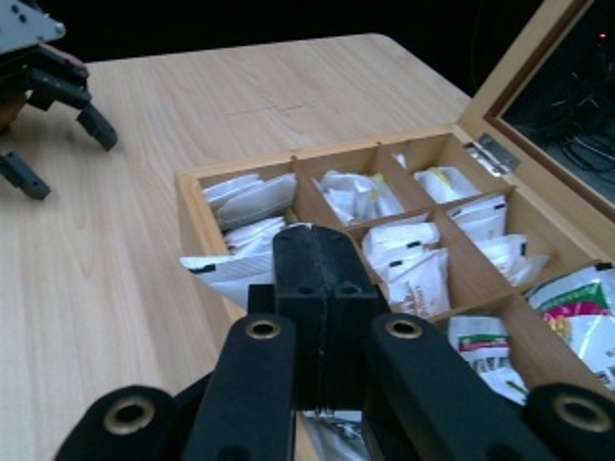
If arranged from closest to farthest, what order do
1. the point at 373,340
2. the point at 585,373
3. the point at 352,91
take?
the point at 373,340 → the point at 585,373 → the point at 352,91

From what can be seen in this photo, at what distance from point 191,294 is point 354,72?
0.390m

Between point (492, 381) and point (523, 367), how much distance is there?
29 mm

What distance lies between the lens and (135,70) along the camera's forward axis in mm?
482

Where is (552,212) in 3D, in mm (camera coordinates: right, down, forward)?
(161, -12, 289)

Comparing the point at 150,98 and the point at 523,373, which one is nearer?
the point at 523,373

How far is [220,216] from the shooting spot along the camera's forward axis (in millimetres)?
267

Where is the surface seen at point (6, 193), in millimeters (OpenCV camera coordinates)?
(-248, -31, 323)

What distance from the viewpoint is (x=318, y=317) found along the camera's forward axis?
78 millimetres

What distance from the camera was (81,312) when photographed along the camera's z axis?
0.265m

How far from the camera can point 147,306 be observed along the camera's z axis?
275 mm

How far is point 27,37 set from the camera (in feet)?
0.914

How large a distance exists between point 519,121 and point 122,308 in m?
0.315

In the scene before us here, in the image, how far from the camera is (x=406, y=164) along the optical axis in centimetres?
34.1

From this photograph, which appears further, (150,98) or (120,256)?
(150,98)

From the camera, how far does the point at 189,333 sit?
0.878 feet

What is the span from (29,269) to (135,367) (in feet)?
0.368

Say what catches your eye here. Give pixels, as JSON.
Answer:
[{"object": "white sachet", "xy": [227, 269]}]
